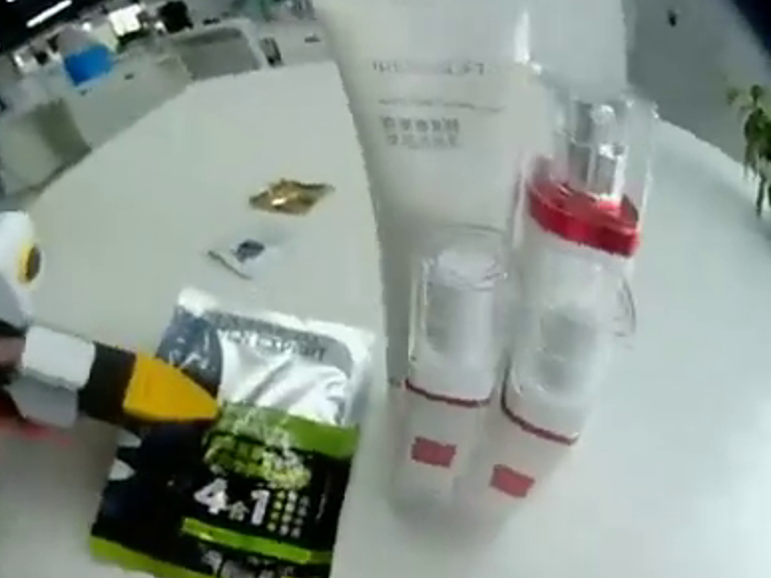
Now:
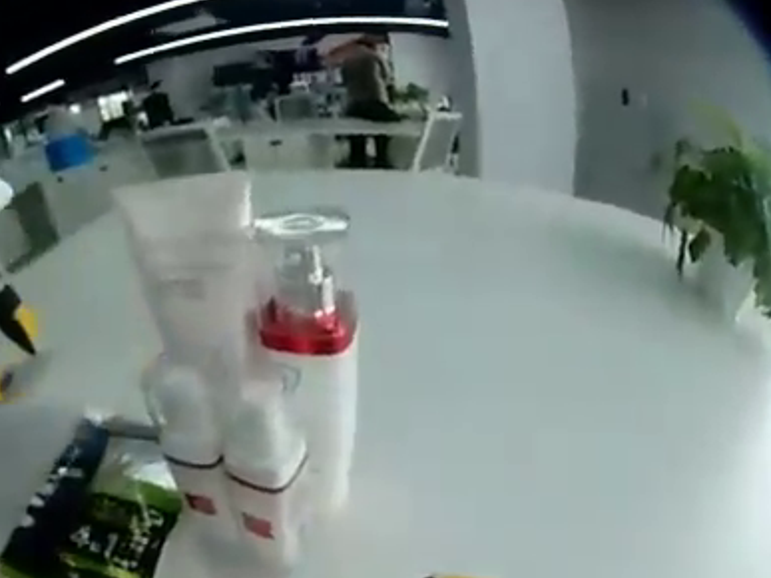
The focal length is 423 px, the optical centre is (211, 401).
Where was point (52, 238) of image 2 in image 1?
[84, 150]
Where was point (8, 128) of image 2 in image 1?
[18, 54]
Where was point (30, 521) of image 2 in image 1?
[126, 471]
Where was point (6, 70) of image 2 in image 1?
out of view
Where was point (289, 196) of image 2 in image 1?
hidden
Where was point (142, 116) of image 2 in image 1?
[160, 25]
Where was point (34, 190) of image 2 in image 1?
[57, 107]
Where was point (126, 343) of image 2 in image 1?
[215, 237]
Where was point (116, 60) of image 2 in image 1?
out of view
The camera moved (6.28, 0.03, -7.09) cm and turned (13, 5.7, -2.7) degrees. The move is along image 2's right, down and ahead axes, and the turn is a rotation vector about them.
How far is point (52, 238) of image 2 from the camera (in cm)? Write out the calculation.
Match in image 1: (84, 150)
Lens distortion: too large to triangulate
Depth ≈ 332.2 cm
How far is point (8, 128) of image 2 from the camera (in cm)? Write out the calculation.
Match in image 1: (18, 54)
Lens distortion: too large to triangulate
Depth ≈ 401.8 cm
